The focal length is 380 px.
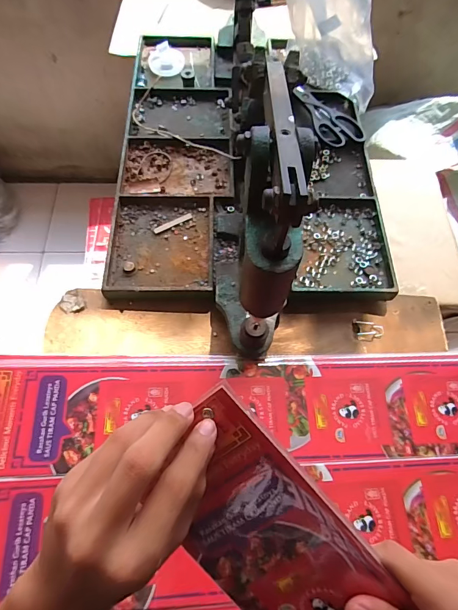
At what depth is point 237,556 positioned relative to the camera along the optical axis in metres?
0.269

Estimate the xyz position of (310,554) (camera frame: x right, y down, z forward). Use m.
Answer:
(0.055, 0.169, 0.257)

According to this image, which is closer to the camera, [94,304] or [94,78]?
[94,304]

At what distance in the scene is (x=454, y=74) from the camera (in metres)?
1.147

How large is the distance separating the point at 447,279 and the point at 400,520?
0.484 meters

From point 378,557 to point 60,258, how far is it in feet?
4.452

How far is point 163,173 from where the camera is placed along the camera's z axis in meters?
0.546

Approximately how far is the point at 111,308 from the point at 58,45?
1026mm

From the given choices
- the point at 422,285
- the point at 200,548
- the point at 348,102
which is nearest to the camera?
the point at 200,548

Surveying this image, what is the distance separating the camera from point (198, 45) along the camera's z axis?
0.693 metres

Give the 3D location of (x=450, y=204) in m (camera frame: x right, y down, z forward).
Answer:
(0.625, -0.283, 1.067)

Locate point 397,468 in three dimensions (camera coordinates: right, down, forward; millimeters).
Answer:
(173, 168, 389)

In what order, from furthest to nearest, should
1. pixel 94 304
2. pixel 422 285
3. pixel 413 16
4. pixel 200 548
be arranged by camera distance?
pixel 413 16
pixel 422 285
pixel 94 304
pixel 200 548

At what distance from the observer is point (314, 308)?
18.52 inches

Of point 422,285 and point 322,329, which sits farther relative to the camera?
point 422,285

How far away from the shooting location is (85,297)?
1.520 feet

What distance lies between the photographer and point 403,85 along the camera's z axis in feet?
3.798

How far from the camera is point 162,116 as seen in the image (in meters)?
0.602

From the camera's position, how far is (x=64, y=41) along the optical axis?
1070 mm

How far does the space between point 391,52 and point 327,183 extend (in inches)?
32.83

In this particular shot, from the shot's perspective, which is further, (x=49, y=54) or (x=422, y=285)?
(x=49, y=54)

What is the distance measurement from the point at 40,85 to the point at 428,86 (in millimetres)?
1209

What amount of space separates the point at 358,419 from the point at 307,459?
71mm
